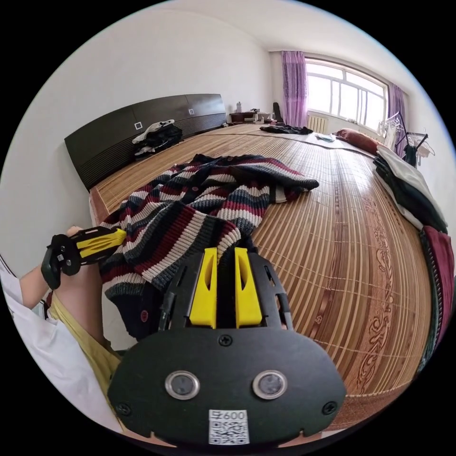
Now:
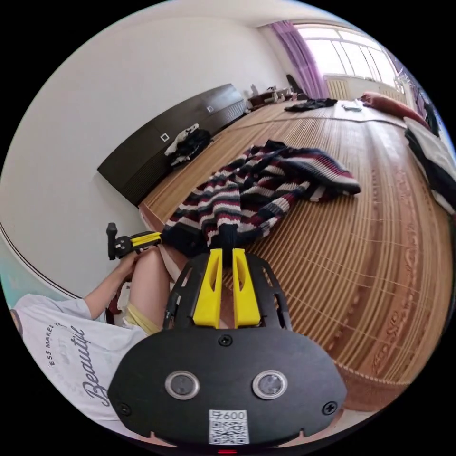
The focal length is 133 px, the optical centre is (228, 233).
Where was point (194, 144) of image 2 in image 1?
[164, 137]
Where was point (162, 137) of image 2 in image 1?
[136, 124]
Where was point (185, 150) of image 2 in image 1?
[153, 141]
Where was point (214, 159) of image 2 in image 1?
[178, 155]
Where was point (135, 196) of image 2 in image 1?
[89, 179]
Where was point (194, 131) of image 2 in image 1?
[168, 125]
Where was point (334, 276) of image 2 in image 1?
[293, 278]
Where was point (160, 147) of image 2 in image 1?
[130, 134]
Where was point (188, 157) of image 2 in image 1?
[153, 150]
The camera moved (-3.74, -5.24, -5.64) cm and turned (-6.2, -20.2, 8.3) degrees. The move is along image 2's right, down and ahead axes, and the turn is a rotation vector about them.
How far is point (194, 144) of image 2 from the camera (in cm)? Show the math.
In image 1: (164, 137)
Lens distortion: too large to triangulate
Depth ~ 101.5 cm
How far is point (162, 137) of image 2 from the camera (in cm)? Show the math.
In image 1: (136, 124)
Lens distortion: too large to triangulate
Depth ~ 120.4 cm
